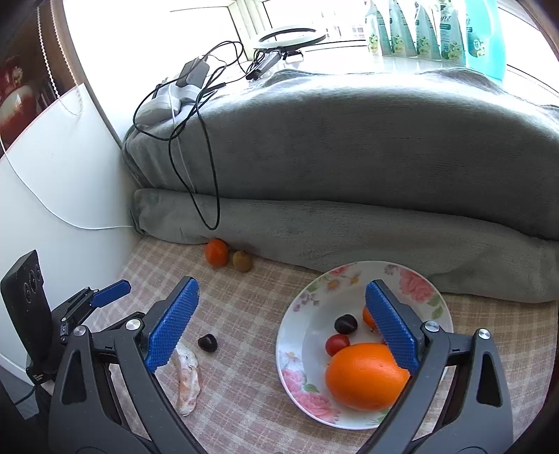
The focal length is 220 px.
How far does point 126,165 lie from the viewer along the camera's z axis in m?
0.395

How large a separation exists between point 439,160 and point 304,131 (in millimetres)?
131

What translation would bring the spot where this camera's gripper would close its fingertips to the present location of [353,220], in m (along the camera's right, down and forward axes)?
(0.077, -0.037, 0.095)

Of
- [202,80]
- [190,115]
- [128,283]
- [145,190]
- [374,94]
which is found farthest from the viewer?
[145,190]

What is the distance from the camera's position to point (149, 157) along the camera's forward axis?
1.123 ft

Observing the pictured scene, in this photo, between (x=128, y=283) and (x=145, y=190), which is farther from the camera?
(x=145, y=190)

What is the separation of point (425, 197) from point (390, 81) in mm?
120

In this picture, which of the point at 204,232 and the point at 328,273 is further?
the point at 204,232

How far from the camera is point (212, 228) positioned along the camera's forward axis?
0.941ft

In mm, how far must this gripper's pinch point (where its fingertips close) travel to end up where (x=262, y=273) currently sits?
171

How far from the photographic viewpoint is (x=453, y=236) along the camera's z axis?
0.169 metres

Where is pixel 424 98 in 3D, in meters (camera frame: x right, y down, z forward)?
(0.115, -0.097, 0.123)

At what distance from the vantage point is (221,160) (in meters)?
0.272

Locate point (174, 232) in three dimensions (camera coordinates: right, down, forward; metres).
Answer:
(-0.201, 0.022, 0.374)

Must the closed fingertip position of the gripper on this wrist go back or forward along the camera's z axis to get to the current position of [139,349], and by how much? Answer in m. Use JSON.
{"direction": "back", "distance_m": 0.076}

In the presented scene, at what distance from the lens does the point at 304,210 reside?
0.823ft

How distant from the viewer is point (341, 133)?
0.179 m

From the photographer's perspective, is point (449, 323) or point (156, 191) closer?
point (449, 323)

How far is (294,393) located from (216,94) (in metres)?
0.384

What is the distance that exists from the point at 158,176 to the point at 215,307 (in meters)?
0.283

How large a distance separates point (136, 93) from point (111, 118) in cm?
8.9

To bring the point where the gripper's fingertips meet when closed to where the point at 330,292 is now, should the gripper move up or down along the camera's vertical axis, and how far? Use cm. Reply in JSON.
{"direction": "down", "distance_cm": 4.3}

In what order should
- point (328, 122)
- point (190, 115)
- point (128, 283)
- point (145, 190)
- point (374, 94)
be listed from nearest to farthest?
1. point (374, 94)
2. point (328, 122)
3. point (128, 283)
4. point (190, 115)
5. point (145, 190)

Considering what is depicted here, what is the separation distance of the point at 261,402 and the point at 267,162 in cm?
27.7

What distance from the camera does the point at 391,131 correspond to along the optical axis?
15.6 centimetres

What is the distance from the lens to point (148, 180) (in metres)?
0.405

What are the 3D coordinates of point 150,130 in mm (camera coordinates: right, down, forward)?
(-232, -159, 307)
